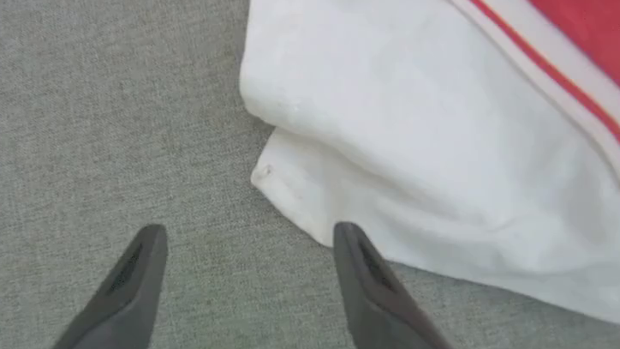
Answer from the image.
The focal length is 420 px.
<question>Where along the depth axis is the spot at (x=324, y=48), counting from the camera?
1) 0.368 m
2) 0.086 m
3) 0.227 m
4) 0.140 m</question>
<answer>4) 0.140 m</answer>
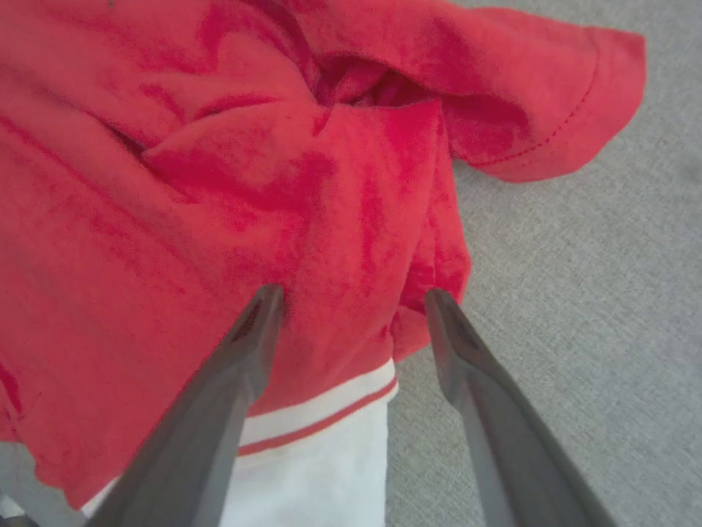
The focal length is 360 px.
<question>Where along the depth axis is the spot at (x=175, y=306), counting from the camera?
1) 0.194 m
2) 0.295 m
3) 0.128 m</question>
<answer>3) 0.128 m</answer>
